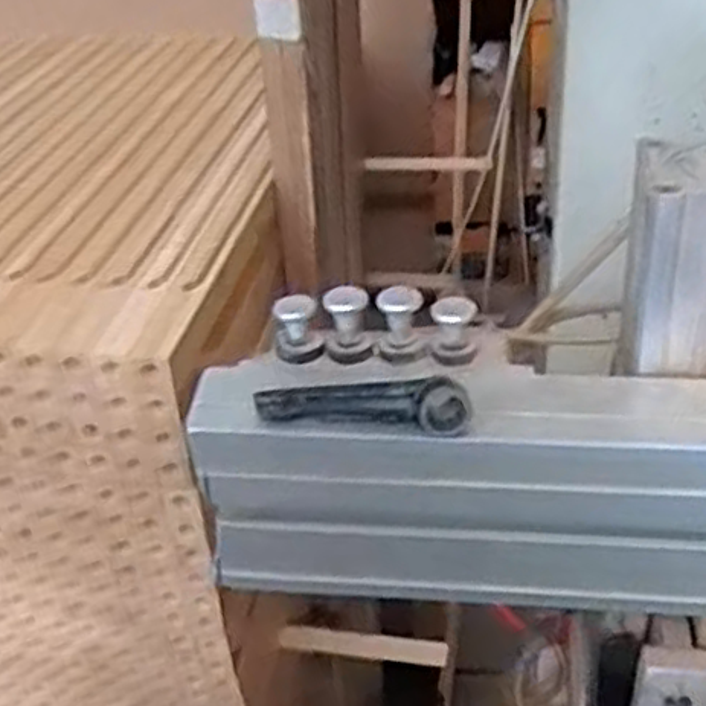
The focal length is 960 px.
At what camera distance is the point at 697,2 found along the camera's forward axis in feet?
2.191

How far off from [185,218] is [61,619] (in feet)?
1.068

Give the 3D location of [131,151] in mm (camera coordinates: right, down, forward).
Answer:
(-195, -177, 862)

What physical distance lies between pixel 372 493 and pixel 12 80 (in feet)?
2.942

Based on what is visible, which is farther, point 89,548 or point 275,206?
point 275,206

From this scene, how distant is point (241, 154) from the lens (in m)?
0.828

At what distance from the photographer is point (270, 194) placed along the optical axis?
0.760 metres

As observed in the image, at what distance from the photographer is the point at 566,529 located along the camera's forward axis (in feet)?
1.385

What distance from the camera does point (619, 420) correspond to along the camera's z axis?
1.336 feet

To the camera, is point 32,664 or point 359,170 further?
point 359,170

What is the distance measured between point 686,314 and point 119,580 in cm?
45.6

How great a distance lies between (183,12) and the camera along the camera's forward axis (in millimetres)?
1184

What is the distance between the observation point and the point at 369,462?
41.9 centimetres

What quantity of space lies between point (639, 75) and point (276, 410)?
434mm

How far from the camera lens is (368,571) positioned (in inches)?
17.95

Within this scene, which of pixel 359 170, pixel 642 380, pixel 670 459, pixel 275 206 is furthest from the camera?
pixel 359 170

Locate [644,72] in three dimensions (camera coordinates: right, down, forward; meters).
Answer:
(0.211, -0.203, 0.705)

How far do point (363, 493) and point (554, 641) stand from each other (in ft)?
1.947

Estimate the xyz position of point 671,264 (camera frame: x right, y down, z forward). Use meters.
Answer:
(0.136, -0.037, 0.410)

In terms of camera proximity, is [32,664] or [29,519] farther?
[32,664]

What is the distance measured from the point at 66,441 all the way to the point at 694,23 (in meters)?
0.513

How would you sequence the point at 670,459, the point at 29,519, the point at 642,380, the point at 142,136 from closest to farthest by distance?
the point at 670,459
the point at 642,380
the point at 29,519
the point at 142,136

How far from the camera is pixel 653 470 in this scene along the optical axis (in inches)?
15.63
